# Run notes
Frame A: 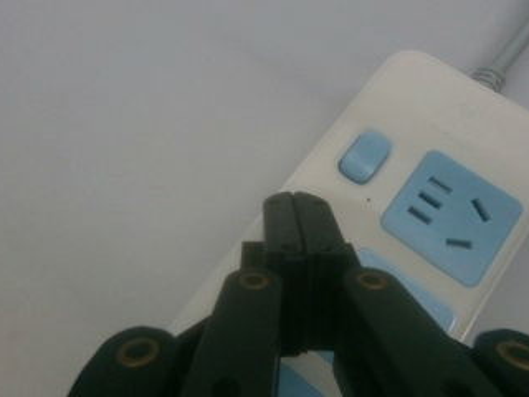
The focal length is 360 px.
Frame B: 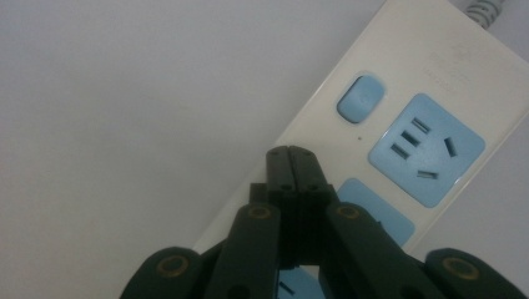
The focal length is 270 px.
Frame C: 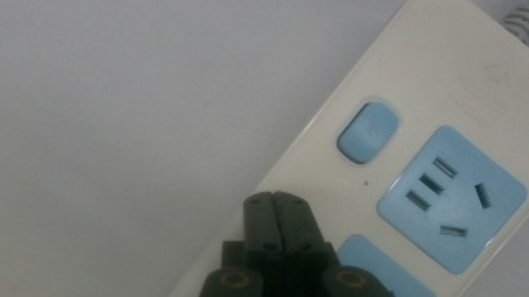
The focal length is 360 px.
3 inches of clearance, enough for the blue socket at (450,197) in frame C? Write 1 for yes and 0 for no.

1

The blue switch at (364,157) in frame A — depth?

Its depth is about 5 inches.

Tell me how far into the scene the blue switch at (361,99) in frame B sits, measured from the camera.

Somewhere near 4 inches.

